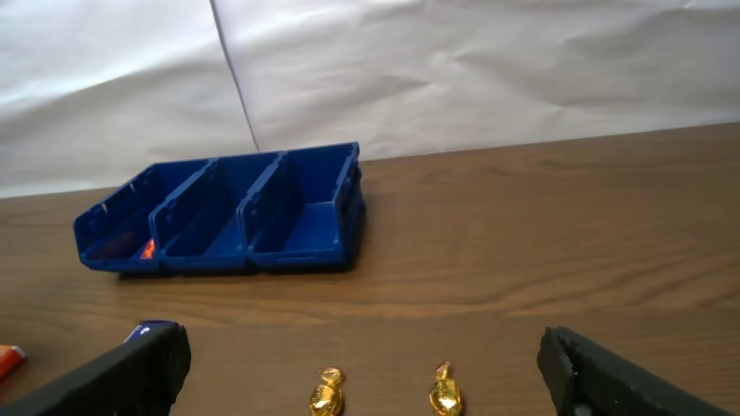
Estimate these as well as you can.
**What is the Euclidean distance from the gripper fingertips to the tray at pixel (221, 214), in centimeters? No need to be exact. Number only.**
43

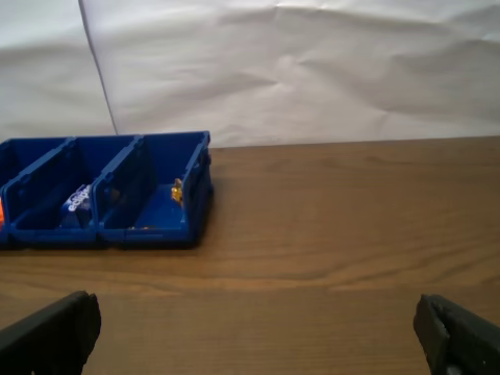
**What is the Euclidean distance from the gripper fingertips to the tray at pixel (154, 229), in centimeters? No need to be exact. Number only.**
28

